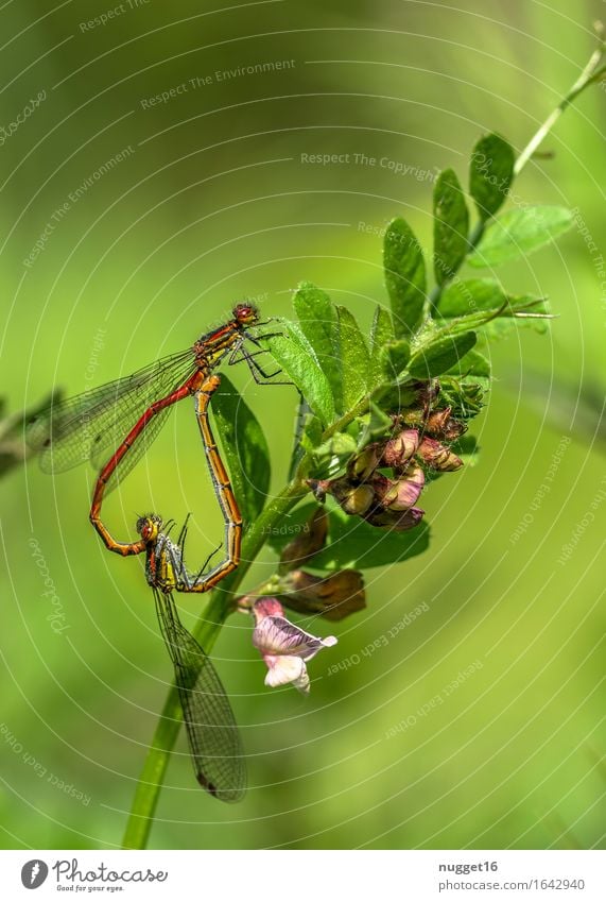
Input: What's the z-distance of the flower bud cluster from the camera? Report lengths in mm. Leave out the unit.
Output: 124
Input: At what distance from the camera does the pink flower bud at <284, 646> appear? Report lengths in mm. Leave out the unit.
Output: 134
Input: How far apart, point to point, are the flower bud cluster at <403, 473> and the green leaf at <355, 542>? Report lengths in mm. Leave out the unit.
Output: 17
